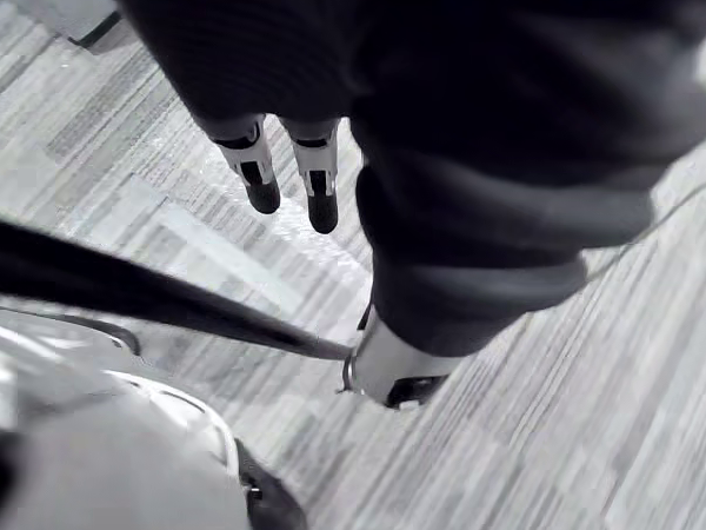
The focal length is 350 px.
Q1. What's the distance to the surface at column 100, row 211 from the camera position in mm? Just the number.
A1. 477

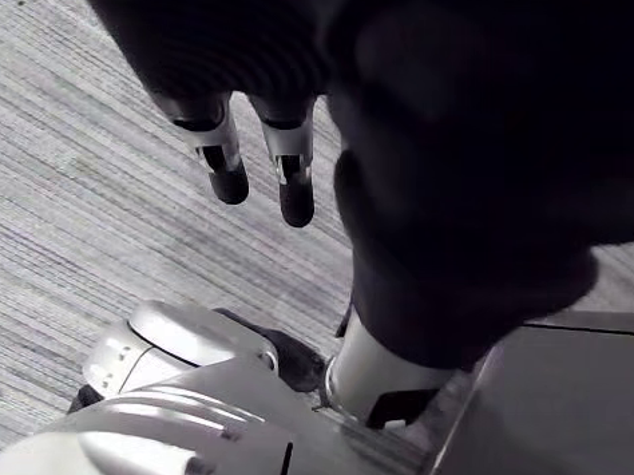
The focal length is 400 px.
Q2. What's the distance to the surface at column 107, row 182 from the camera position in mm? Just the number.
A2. 554

